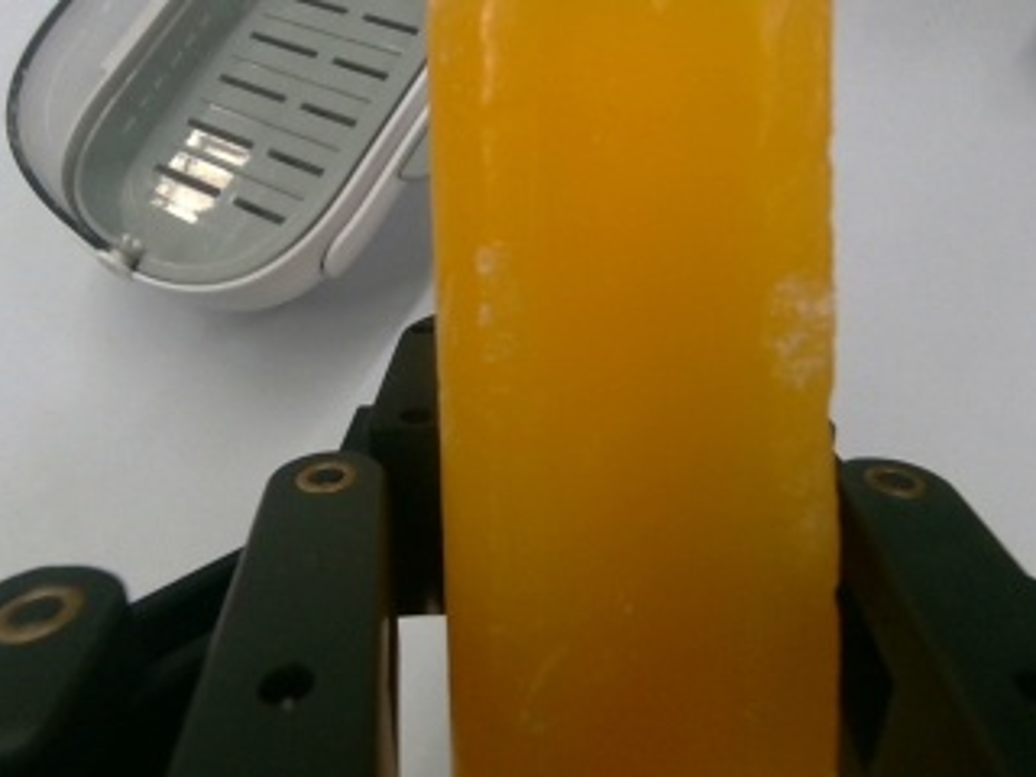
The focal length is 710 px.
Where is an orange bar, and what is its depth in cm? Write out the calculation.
Position in the image: (632, 111)
Edge pixels: (442, 390), (830, 385)
Size in pixels = sqrt((830 - 442)**2 + (390 - 385)**2) = 388 px
Physical size ~ 3.9 cm
Depth = focal length * physical size / size in pixels = 710 * 3.9 / 388 = 7.1 cm
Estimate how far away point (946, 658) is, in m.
0.06
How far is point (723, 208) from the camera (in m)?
0.07
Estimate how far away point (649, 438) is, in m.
0.07
